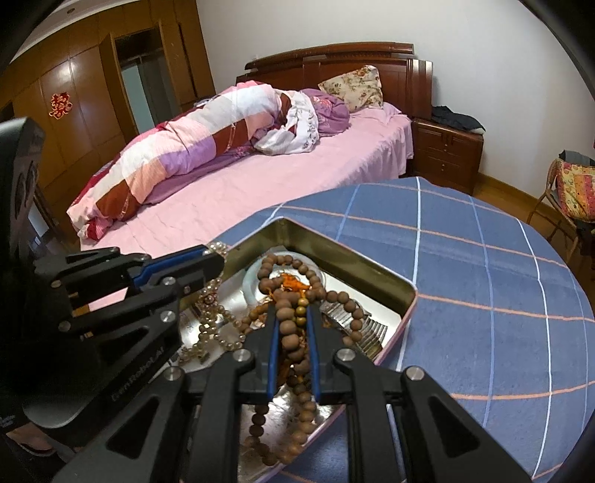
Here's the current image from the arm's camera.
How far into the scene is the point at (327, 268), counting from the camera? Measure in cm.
Depth: 21.3 cm.
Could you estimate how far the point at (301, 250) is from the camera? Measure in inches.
Somewhere near 8.9 in.
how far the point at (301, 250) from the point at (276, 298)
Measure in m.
I'd say 0.113 m.
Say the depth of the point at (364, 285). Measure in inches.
Depth: 7.4 in.
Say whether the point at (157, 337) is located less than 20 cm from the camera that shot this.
yes
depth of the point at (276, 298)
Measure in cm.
11.7 cm, roughly.
